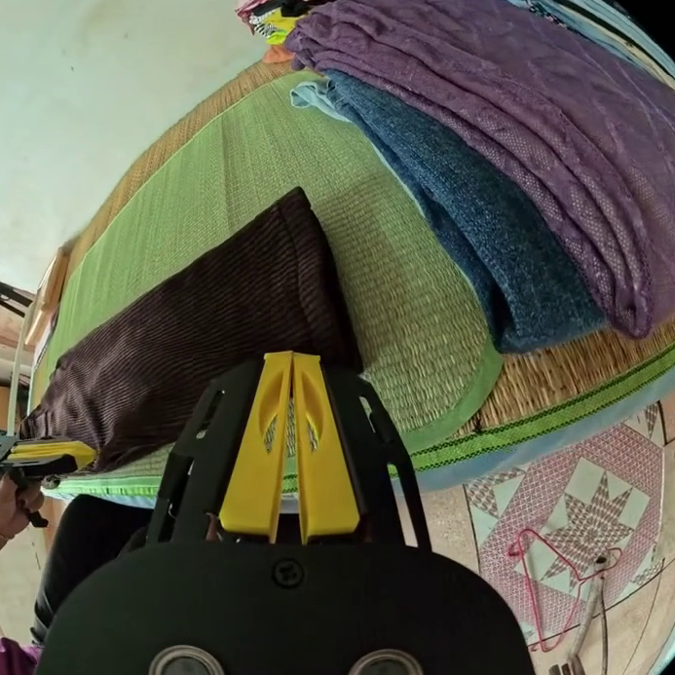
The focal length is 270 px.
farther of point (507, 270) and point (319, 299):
point (319, 299)
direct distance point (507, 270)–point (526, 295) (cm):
1.7
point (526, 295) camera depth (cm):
13.4
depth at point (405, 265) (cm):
31.3
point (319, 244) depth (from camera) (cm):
32.7
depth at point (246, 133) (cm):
57.3
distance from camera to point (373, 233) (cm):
34.5
